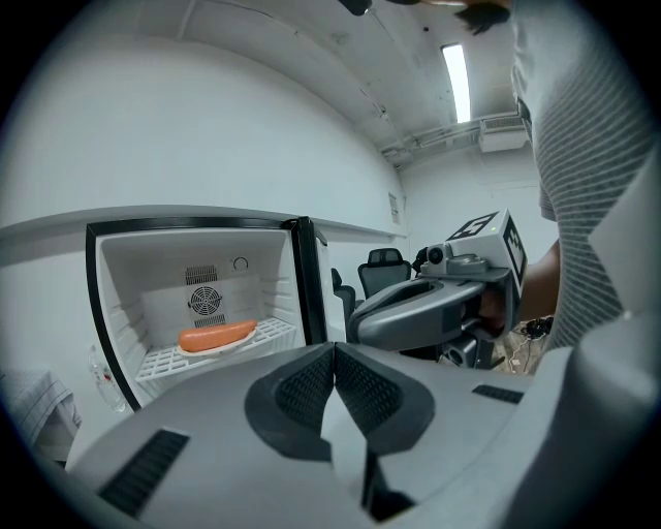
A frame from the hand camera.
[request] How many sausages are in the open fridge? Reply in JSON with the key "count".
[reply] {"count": 1}
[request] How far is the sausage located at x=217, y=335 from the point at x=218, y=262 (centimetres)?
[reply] Approx. 22.6cm.
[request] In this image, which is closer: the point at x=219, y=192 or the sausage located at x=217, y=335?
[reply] The sausage located at x=217, y=335.
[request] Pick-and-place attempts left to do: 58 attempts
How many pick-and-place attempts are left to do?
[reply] 58 attempts
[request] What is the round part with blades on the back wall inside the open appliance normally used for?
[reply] It is a fan, used to move air around inside.
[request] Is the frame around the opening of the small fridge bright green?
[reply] No, it's black.
